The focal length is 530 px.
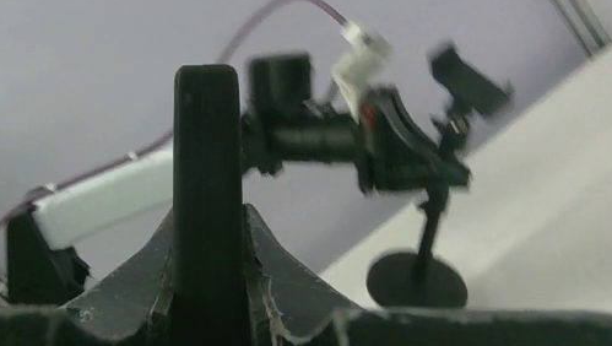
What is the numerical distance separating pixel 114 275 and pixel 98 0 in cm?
76.3

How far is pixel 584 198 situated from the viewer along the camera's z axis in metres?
0.69

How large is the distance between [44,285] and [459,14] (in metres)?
0.72

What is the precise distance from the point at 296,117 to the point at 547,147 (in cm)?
41.6

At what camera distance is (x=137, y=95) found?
0.81 m

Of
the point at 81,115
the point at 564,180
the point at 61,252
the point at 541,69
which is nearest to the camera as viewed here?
the point at 61,252

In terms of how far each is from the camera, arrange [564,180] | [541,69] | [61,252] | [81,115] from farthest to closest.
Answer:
[541,69], [81,115], [564,180], [61,252]

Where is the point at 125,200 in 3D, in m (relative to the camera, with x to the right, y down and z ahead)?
(-0.191, 0.030, 0.539)

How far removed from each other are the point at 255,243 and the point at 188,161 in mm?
23

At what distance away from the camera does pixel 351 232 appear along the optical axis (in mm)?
977

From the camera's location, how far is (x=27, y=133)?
0.79m

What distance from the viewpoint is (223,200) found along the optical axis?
96 millimetres

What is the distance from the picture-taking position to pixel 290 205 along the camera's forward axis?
94.1 cm

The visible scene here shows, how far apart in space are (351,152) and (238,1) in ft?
1.23

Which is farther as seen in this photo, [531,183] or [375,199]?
[375,199]

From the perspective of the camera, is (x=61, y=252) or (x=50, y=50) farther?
(x=50, y=50)

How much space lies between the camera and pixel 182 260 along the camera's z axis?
0.09 m

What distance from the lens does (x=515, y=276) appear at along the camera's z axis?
67.2 cm

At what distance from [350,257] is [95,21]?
0.56 m

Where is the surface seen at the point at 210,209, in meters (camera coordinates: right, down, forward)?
(-0.017, 0.007, 0.095)

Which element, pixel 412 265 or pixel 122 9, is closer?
pixel 412 265

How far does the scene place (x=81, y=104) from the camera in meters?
0.80

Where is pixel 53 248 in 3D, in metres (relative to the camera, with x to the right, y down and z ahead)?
(-0.268, 0.081, 0.531)
